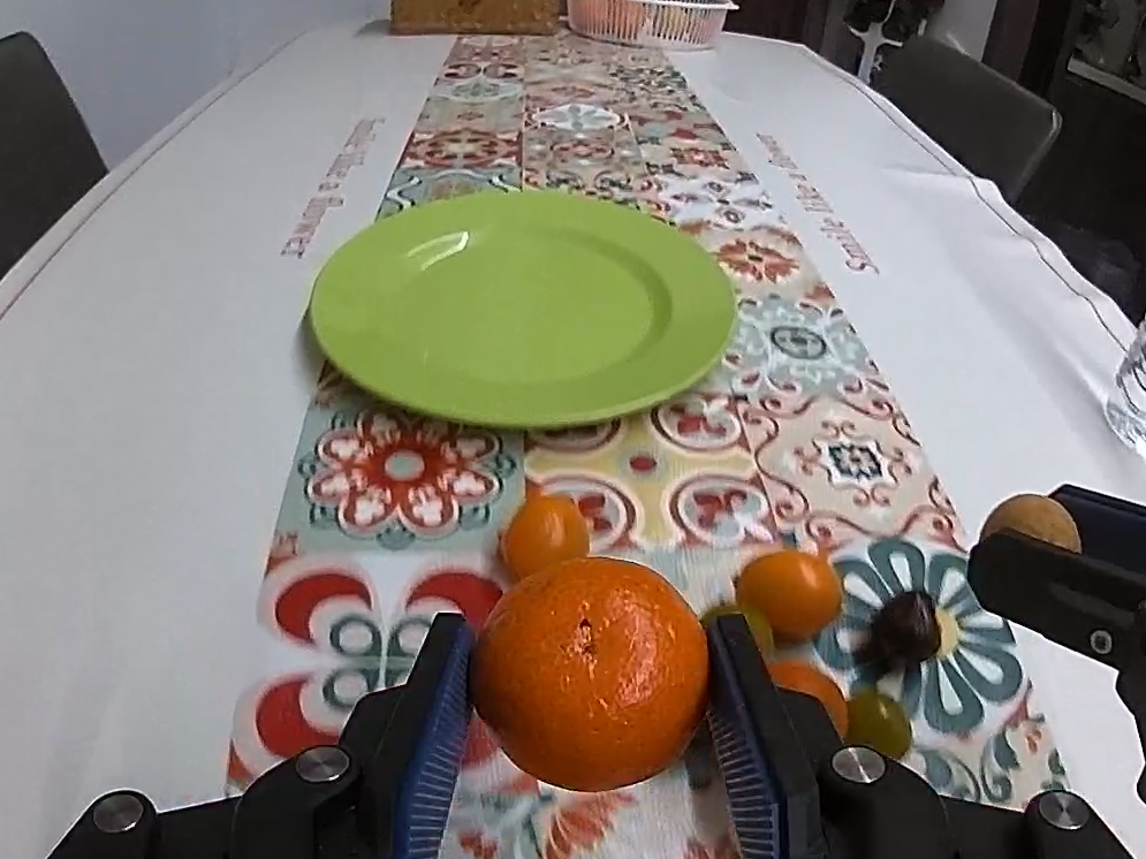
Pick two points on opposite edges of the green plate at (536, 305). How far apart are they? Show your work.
Real size ≈ 21.4 cm
Edge pixels: (310, 309), (734, 309)
Size in pixels = 734 − 310 = 424 px
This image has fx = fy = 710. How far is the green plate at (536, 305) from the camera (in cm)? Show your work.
Distance = focal length × real size ÷ size in pixels = 710 × 21.4 ÷ 424 = 35.8 cm
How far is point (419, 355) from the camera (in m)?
0.327
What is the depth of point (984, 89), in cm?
67.5
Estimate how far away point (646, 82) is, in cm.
74.0
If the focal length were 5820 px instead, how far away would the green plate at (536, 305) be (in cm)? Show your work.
Distance = focal length × real size ÷ size in pixels = 5820 × 21.4 ÷ 424 = 293.7 cm
